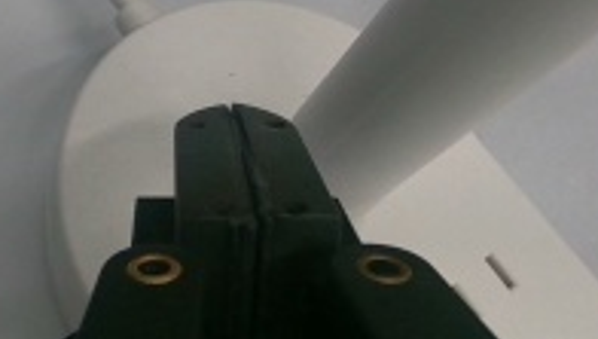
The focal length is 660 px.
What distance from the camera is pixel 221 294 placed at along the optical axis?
0.077 meters

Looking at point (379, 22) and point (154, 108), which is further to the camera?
point (154, 108)

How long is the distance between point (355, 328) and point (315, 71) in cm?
9.6

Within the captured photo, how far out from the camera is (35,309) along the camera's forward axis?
0.137 meters

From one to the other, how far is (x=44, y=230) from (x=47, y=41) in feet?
0.171

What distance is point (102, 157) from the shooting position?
126 mm

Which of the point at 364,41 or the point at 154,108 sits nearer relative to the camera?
the point at 364,41

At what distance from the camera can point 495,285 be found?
0.494 ft

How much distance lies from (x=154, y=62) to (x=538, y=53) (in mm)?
81

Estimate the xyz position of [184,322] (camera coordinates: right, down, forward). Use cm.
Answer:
(-1.1, 1.4, 6.2)

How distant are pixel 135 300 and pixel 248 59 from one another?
0.093m

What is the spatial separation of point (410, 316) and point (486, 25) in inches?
1.43

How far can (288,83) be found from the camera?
15.1 centimetres

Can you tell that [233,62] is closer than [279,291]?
No

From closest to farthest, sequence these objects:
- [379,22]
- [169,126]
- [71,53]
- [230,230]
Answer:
1. [230,230]
2. [379,22]
3. [169,126]
4. [71,53]

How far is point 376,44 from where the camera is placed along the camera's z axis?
97mm

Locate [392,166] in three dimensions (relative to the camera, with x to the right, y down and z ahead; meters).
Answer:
(0.012, -0.001, 0.094)

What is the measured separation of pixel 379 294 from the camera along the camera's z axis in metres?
0.070

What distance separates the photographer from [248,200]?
0.080 meters

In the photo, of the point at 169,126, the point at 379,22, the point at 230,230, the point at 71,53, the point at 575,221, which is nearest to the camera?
the point at 230,230

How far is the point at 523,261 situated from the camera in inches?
6.16

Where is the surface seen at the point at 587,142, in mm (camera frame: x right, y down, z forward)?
(88, -9, 228)
